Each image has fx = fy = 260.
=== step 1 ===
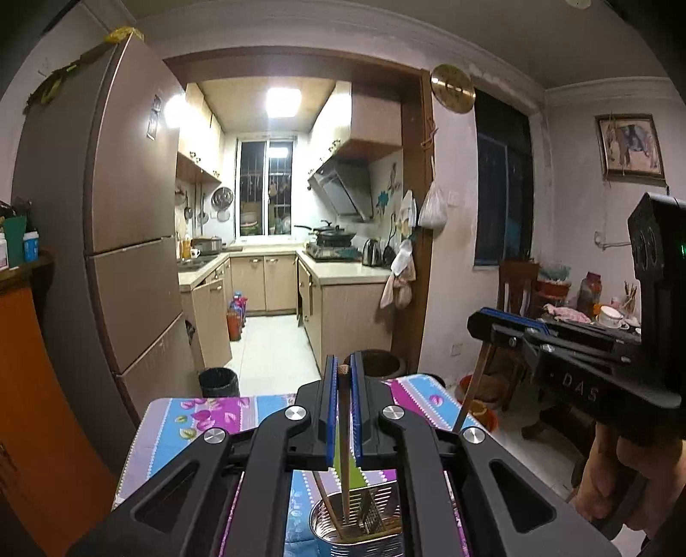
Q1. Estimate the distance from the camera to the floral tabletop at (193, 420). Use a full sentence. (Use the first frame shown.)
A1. The floral tabletop at (193, 420) is at a depth of 0.48 m.

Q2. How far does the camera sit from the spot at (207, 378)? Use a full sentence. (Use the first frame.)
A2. The depth of the spot at (207, 378) is 1.43 m.

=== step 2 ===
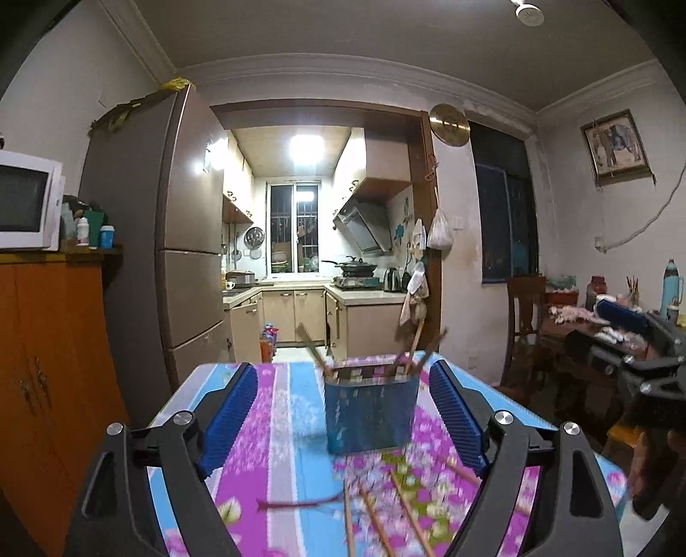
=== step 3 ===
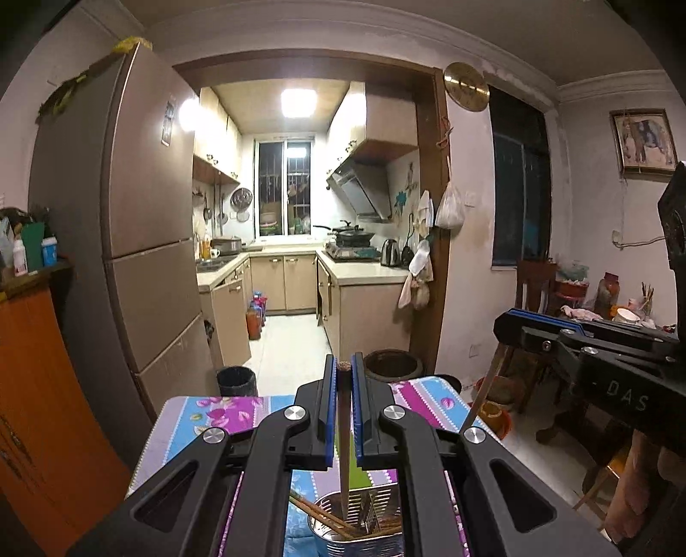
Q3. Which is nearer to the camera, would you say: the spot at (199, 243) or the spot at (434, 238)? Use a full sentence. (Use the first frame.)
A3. Looking at the spot at (199, 243) and the spot at (434, 238), what sits nearer the lens is the spot at (434, 238).

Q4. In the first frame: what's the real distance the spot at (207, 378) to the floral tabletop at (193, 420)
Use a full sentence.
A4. The direct distance between the spot at (207, 378) and the floral tabletop at (193, 420) works out to 1.10 m.

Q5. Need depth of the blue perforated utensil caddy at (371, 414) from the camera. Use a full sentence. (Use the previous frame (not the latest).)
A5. As far as I can tell, the blue perforated utensil caddy at (371, 414) is 0.36 m from the camera.

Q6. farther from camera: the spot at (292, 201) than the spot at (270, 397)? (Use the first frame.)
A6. yes

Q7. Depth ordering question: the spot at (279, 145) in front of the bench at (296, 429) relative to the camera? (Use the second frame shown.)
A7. no

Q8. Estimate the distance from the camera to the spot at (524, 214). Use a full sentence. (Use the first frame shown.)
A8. Seen from the camera, the spot at (524, 214) lies at a depth of 1.73 m.

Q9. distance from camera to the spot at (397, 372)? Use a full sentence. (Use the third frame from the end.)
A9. The camera is separated from the spot at (397, 372) by 1.47 m.

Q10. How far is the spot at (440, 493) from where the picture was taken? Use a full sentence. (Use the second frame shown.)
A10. Along the camera's viewing axis, the spot at (440, 493) is 0.26 m out.

